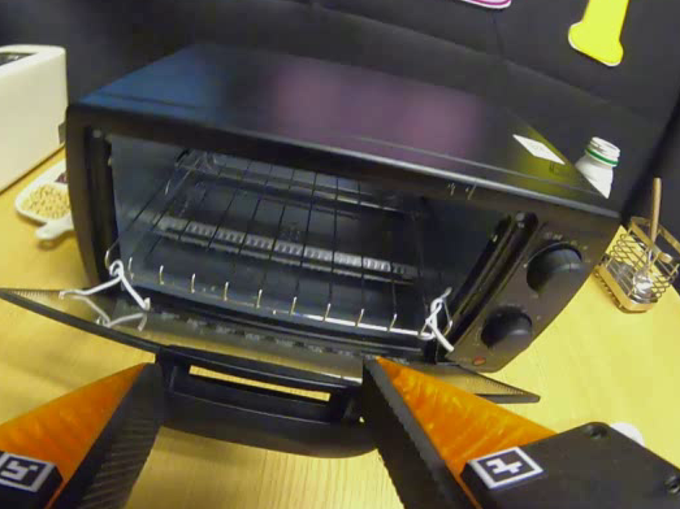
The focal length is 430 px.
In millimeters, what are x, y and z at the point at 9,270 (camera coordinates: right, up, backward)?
(-289, -29, -297)

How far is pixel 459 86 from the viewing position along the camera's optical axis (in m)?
0.651

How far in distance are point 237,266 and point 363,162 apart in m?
0.174

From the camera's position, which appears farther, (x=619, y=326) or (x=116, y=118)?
(x=619, y=326)

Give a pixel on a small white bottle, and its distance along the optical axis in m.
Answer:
[597, 164], 0.386 m

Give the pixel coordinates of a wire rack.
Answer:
[271,231]

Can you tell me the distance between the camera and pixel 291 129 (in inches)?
8.04

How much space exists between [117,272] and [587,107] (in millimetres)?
865

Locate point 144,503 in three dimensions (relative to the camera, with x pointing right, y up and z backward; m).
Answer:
(-0.107, -0.183, -0.199)

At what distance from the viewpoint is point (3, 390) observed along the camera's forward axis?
0.709ft

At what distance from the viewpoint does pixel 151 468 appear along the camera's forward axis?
22.2 centimetres

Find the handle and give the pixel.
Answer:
(263,387)

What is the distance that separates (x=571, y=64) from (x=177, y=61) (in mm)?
724

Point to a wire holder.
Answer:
(641, 262)

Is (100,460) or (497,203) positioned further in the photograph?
(497,203)

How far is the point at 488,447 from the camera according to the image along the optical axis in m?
0.093

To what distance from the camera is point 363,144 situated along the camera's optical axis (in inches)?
8.15

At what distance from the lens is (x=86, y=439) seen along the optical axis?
86 millimetres

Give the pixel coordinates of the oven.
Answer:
[336,218]

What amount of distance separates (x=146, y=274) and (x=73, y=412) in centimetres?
22.0

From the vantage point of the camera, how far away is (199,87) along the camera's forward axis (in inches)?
8.95

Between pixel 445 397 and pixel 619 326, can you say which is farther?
pixel 619 326
